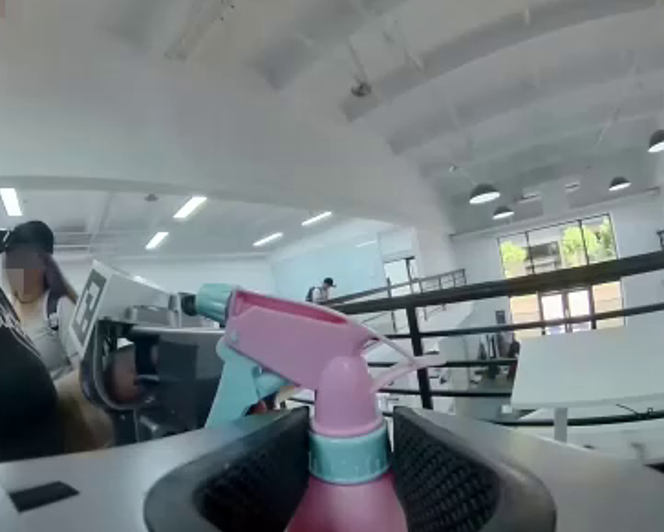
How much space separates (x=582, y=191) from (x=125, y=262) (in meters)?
12.159

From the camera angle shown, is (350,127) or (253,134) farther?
(350,127)

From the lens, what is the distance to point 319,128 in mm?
3881

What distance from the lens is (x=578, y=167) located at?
550.9 centimetres

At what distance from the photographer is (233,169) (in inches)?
108.21

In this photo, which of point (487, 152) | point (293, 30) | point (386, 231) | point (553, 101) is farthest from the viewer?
point (386, 231)

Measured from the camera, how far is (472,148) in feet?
18.323

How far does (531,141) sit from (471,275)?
4077 millimetres

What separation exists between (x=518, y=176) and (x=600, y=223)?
9.596 ft

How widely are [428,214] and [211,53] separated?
572.5 cm

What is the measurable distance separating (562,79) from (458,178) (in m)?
3.622

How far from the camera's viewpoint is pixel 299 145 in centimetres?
354.7

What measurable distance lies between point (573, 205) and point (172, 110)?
8.910 metres

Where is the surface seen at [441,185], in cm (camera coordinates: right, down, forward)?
(301.2, -226.2, 718.5)

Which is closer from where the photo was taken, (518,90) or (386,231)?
(518,90)

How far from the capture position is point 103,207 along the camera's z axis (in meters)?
4.953

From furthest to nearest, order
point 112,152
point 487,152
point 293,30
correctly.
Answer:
point 487,152 > point 293,30 > point 112,152

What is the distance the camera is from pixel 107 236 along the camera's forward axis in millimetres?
5962

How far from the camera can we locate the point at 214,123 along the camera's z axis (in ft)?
8.465

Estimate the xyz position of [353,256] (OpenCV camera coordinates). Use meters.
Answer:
(0.595, -0.252, 7.504)

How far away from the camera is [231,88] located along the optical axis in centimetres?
272.4

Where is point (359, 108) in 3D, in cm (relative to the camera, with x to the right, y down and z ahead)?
(41.7, -257.0, 418.3)

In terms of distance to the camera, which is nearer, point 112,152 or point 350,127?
point 112,152
